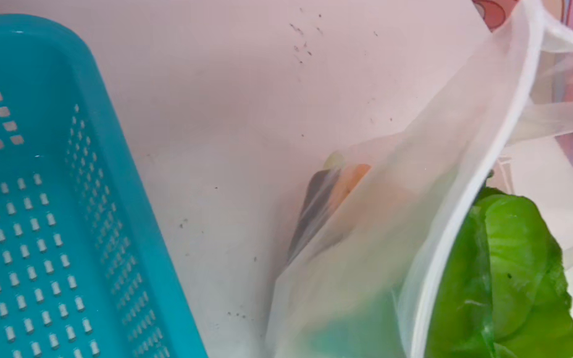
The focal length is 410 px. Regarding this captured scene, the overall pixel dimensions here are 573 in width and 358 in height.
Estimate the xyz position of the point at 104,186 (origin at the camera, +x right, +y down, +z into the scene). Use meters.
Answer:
(-0.100, 0.003, 0.288)

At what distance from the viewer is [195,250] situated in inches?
14.69

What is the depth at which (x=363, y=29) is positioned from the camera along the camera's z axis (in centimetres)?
50.0

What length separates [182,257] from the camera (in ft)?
1.212

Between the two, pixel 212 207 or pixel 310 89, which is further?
pixel 310 89

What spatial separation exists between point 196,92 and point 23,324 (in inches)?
7.94

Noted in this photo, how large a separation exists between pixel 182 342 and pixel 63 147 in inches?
6.98

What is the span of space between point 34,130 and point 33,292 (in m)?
0.103

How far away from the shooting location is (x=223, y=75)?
1.427 feet

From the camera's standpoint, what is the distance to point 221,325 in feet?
1.174

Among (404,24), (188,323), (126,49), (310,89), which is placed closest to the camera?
(188,323)

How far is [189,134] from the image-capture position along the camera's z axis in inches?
15.99

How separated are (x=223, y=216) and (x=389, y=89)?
9.14 inches

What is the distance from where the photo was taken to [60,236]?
1.173ft

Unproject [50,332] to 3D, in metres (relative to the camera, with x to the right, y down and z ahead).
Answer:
(-0.146, 0.093, 0.338)

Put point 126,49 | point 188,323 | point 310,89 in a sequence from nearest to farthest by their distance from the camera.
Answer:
point 188,323 → point 126,49 → point 310,89

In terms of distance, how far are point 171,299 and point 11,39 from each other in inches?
6.67

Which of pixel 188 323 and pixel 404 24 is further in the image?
pixel 404 24

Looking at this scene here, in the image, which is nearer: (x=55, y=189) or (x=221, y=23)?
(x=55, y=189)

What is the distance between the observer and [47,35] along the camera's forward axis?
293 millimetres

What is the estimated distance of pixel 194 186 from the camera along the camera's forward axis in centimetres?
39.1

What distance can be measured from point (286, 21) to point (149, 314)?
32.0 cm

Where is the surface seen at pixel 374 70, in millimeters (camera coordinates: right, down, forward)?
(106, -123, 483)
